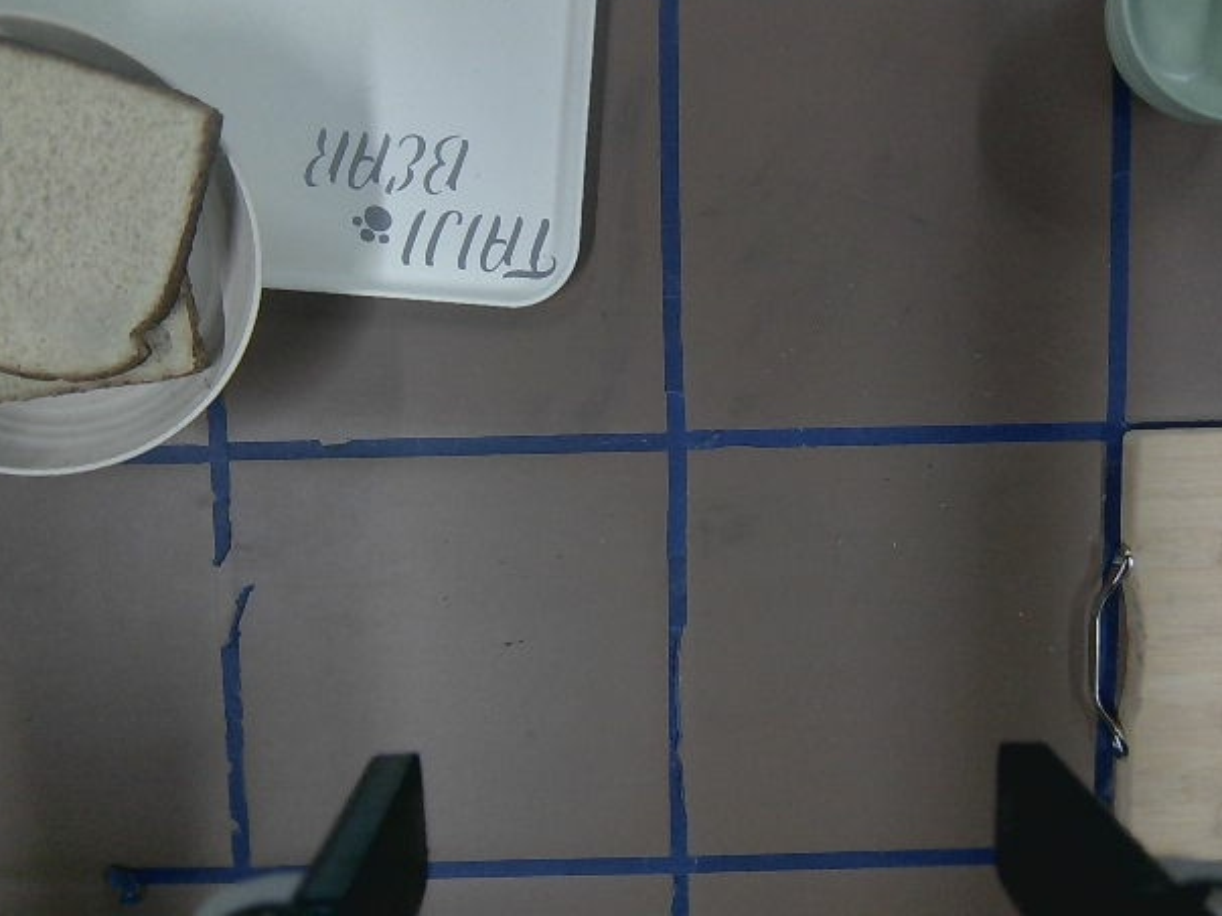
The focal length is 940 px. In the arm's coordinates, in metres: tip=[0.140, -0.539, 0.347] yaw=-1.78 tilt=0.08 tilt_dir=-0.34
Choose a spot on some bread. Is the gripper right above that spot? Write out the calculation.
Bread: pixel (96, 157)
Spot straight below the gripper: (652, 519)
Offset right in the picture ≈ -0.228 m
Offset up in the picture ≈ 0.169 m
Picture right, in the arm's axes = (cos(yaw), sin(yaw)) = (cos(-1.78), sin(-1.78)) = (-0.208, -0.978)
Picture up, in the arm's axes = (-sin(yaw), cos(yaw)) = (0.978, -0.208)
Move = offset right × picture right + offset up × picture up = -0.228 × (-0.208, -0.978) + 0.169 × (0.978, -0.208) = (0.213, 0.188) m
Target = tip + move = (0.140, -0.539) + (0.213, 0.188) = (0.353, -0.351) m
Length of the move = √(0.213² + 0.188²) = 0.284 m
Lined up (within 0.02 m)? 0.284 ≥ 0.02, so no
